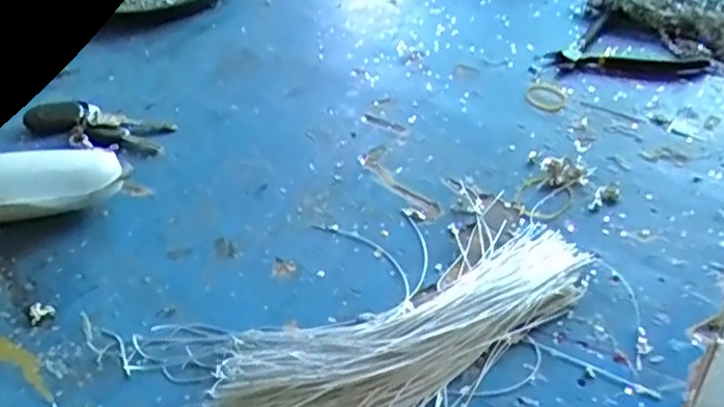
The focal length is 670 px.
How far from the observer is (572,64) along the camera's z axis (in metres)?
0.67

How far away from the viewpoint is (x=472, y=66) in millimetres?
672

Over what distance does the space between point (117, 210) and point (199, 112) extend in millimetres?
143

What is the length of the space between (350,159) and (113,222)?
191mm

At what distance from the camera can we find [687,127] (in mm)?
575

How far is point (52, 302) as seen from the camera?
442mm

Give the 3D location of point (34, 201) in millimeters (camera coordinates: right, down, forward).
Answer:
(-235, -1, 482)

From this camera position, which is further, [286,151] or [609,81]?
[609,81]

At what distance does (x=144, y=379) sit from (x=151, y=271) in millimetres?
89

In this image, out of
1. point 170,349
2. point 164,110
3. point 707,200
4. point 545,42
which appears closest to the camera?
point 170,349

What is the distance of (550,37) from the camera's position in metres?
0.73

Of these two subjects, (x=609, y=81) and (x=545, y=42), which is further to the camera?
(x=545, y=42)

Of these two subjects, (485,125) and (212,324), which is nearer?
(212,324)

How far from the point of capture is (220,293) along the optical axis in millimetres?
444

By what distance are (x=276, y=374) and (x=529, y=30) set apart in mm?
522

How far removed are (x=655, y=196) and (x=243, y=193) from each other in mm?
315

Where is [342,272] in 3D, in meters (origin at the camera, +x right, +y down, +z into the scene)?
(-0.013, 0.047, 0.456)

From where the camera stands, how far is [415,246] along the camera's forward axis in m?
0.47

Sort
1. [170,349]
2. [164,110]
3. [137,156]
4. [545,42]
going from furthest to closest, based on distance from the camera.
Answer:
[545,42], [164,110], [137,156], [170,349]

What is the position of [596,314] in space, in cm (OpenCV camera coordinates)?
(14.8, 7.0, 42.3)

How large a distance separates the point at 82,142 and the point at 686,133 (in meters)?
0.52

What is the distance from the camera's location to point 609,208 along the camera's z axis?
501mm

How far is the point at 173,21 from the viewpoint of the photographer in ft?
2.51
